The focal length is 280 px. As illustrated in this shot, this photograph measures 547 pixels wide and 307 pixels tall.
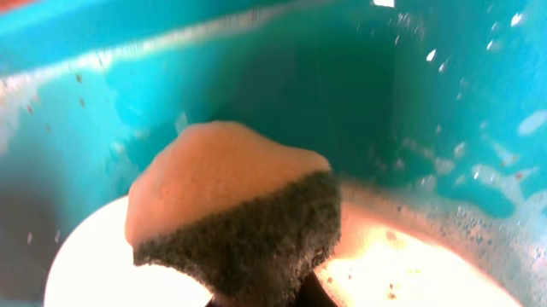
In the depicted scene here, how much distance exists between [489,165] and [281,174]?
2.30 inches

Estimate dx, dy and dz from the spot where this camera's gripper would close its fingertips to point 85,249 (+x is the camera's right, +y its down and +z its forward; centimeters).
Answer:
(-7.7, 0.6, 2.0)

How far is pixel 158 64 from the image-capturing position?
92mm

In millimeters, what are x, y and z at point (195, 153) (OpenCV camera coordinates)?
(-20, 0, 75)

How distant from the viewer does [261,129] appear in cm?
8.9

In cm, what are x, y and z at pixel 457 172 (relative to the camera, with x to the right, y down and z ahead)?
(5.4, 0.6, 7.9)

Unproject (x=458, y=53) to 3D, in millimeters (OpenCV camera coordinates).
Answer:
(48, -26, 71)

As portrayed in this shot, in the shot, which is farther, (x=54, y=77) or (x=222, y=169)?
(x=54, y=77)

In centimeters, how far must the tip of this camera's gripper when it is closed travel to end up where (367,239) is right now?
3.3

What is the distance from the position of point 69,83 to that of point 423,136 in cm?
12.2

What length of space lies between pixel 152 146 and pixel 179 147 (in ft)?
0.094

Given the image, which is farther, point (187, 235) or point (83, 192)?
point (83, 192)

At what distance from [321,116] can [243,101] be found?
0.025 m

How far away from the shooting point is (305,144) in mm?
87

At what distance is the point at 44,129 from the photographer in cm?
11.1

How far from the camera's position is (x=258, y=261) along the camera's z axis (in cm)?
6.5

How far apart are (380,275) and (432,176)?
0.038 meters

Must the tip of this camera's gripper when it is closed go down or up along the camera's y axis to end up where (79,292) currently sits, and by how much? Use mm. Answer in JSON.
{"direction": "down", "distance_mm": 26}

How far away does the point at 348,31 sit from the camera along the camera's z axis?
0.249 feet

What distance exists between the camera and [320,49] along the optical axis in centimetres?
7.9

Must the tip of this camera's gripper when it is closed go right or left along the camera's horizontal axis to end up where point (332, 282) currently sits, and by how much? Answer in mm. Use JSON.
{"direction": "right", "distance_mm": 22}

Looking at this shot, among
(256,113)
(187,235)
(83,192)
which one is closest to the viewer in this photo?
(187,235)

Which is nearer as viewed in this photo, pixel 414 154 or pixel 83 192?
pixel 414 154

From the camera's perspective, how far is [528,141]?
7.3 cm

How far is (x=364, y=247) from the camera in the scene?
91 millimetres

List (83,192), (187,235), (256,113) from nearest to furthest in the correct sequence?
1. (187,235)
2. (256,113)
3. (83,192)

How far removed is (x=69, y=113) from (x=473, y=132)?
13.7 cm
